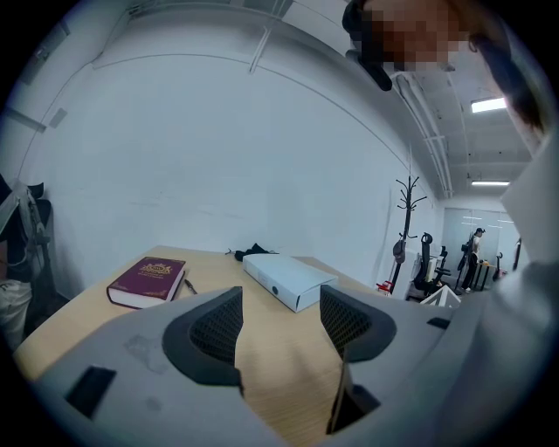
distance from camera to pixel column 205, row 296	6.8 cm
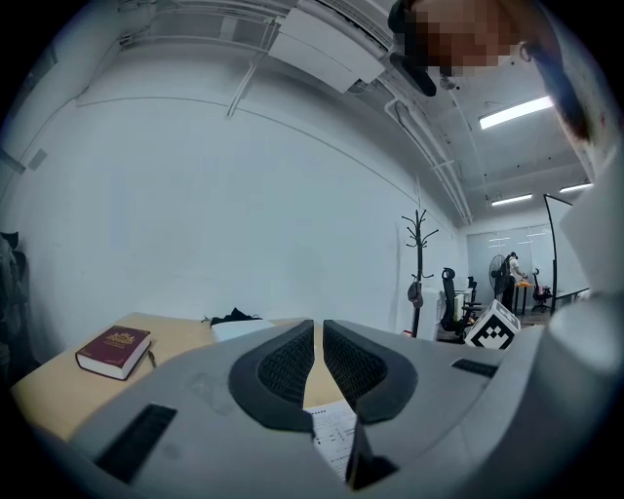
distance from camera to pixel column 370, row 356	6.3 cm
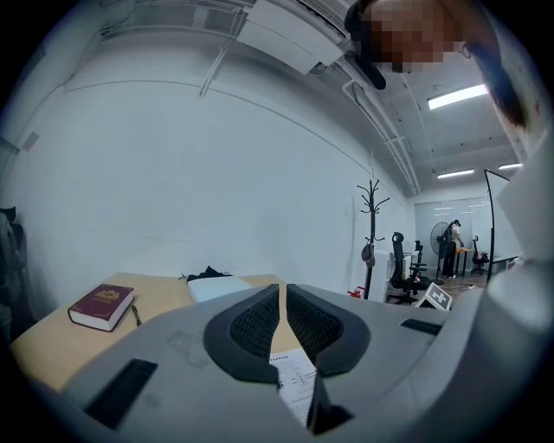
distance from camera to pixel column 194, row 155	65.8 cm
